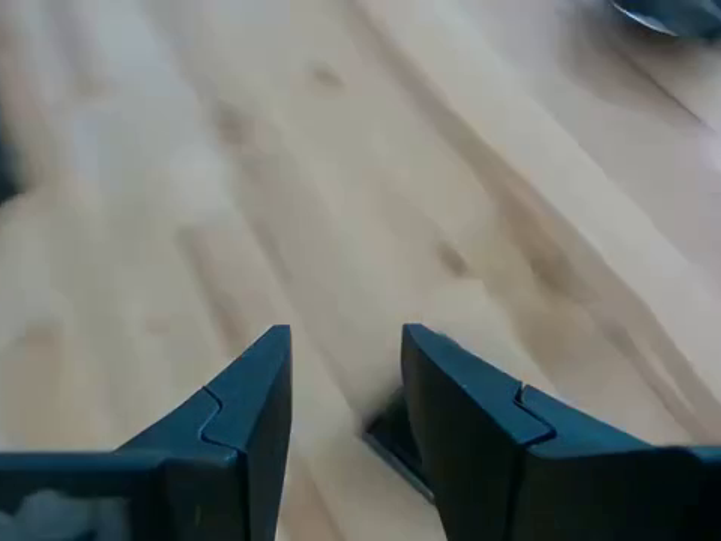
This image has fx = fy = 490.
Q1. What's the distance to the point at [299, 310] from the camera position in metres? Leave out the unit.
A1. 0.261

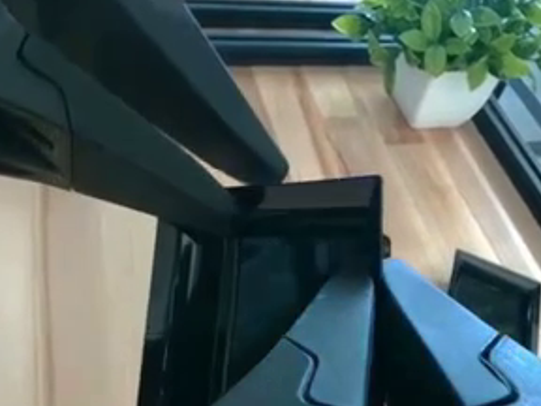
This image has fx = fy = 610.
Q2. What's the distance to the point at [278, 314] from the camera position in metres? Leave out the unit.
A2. 0.122

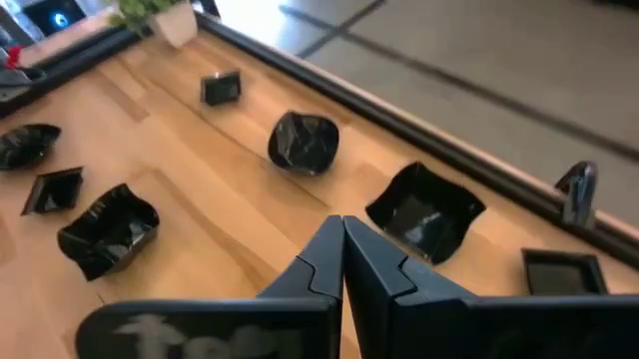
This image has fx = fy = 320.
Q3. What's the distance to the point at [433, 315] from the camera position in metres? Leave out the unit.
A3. 0.044

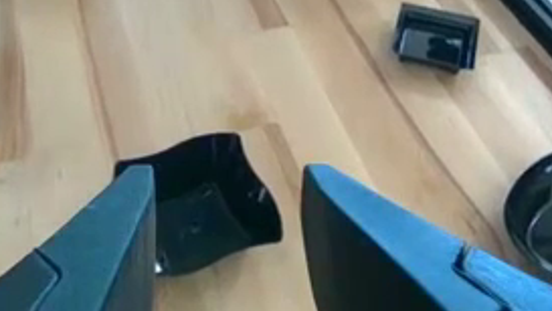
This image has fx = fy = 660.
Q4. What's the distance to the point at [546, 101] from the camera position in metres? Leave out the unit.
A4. 0.515

